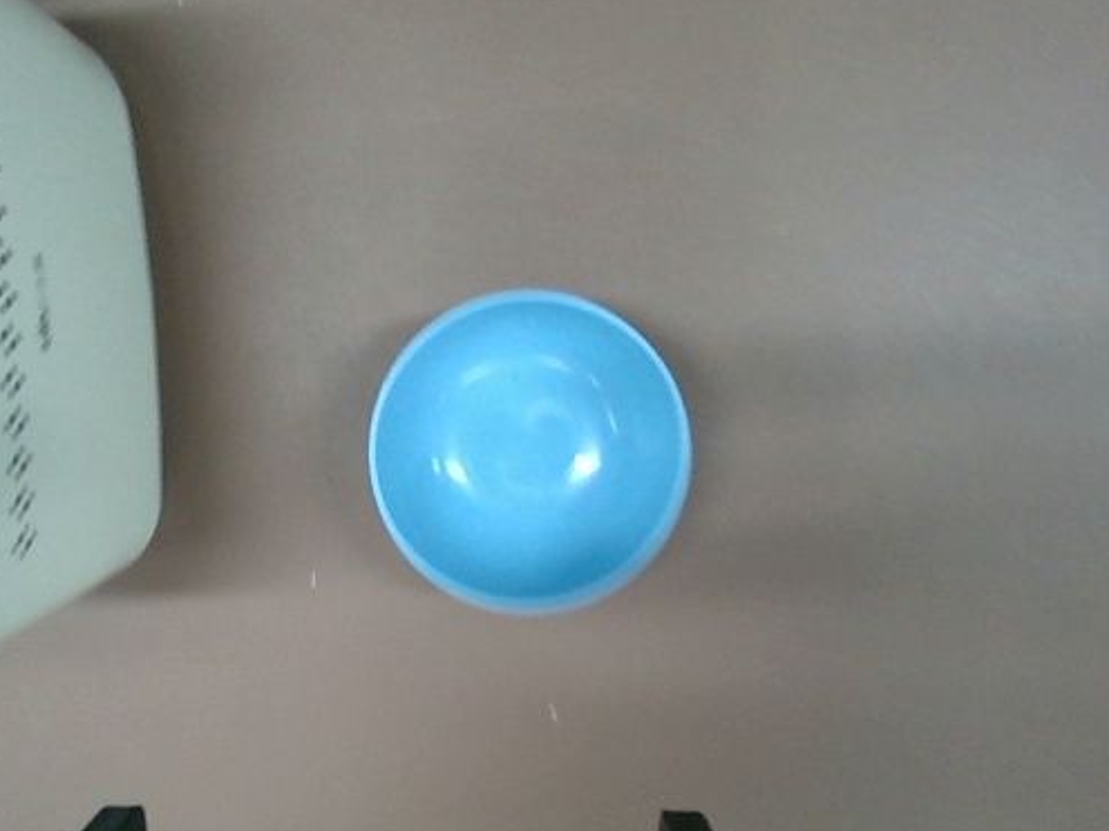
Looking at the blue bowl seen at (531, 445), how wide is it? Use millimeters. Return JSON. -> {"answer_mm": 139}
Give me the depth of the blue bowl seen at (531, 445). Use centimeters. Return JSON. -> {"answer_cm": 40.2}
